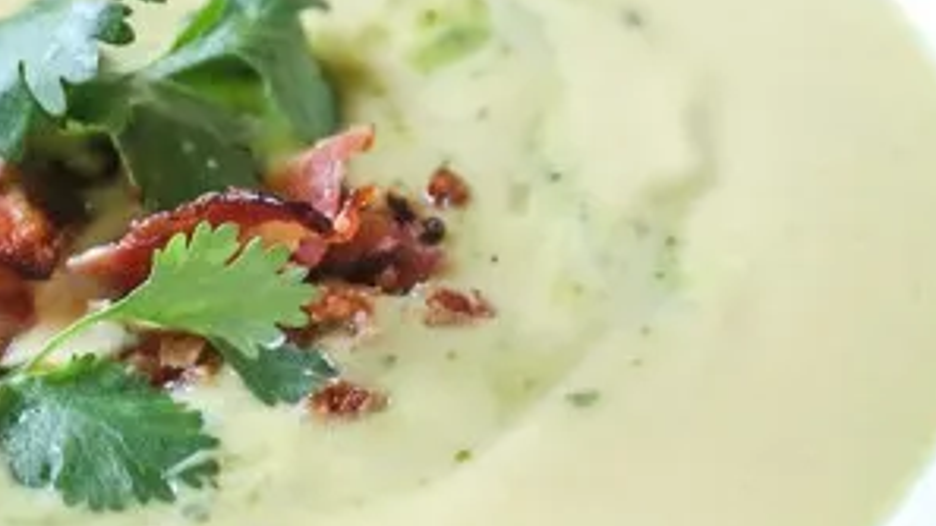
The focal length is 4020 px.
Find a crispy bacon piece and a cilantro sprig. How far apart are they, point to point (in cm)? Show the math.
Crispy bacon piece: at (193, 215), depth ≈ 41.1 cm
Cilantro sprig: at (152, 102), depth ≈ 41.8 cm
Offset across the image ≈ 1.2 cm
Depth offset = 41.8 - 41.1 = 0.7 cm
Straight-line distance = √(offset across the image² + depth offset²) = √(1.2² + 0.7²) = 1.4 cm
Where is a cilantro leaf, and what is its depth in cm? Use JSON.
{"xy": [99, 436], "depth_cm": 38.6}
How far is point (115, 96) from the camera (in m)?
0.417
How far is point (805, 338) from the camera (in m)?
0.405
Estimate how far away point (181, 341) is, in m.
0.402
